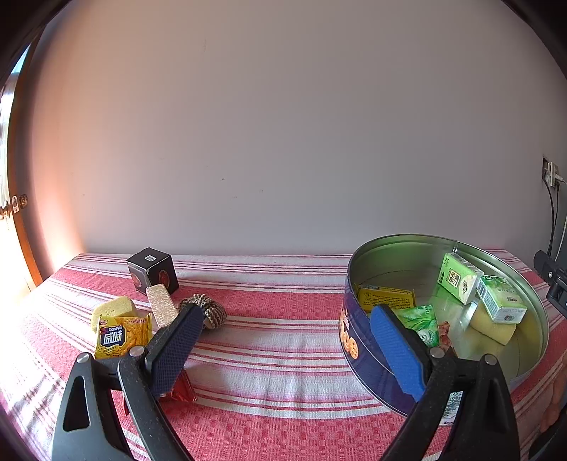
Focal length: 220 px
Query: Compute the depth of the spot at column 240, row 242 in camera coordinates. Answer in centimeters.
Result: 39.5 centimeters
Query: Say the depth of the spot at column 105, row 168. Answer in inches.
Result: 13.4 inches
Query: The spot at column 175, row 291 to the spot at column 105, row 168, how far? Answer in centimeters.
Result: 33.5 centimeters
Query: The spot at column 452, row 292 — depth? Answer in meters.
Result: 0.244 meters
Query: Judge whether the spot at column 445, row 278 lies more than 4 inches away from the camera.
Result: yes
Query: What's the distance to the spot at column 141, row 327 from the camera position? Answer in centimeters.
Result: 17.7 centimeters
